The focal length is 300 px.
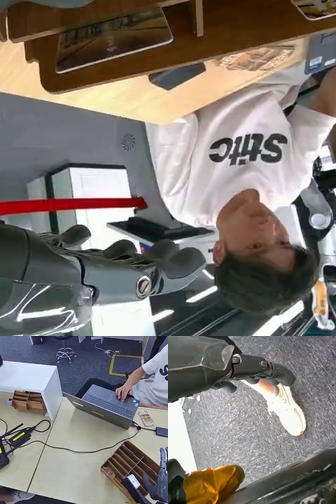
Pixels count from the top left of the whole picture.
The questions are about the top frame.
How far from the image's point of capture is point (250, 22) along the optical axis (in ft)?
0.597

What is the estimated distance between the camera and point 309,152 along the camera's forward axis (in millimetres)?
835

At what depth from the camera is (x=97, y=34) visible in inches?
5.85

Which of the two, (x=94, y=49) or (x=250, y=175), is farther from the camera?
(x=250, y=175)

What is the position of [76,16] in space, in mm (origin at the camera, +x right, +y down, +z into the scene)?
(-48, -79, 153)

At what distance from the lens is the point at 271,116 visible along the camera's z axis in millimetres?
816

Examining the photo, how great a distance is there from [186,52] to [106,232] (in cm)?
388.2

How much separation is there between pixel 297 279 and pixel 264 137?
34.4cm

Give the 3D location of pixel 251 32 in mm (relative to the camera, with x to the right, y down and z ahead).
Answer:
(46, -77, 179)

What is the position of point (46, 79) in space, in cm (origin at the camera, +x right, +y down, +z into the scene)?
(-7.4, -5.4, 17.6)

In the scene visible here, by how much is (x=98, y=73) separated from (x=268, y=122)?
27.72 inches

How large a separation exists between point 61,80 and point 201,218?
2.252 ft

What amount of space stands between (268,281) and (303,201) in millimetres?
1241

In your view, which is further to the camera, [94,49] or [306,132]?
[306,132]

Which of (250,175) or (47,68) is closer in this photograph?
(47,68)

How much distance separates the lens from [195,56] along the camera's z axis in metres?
0.176

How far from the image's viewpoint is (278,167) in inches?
32.42

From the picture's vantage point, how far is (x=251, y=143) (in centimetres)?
80.8

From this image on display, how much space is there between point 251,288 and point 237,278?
0.106 ft

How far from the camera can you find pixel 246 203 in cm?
77.9

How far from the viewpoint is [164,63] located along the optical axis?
175 mm
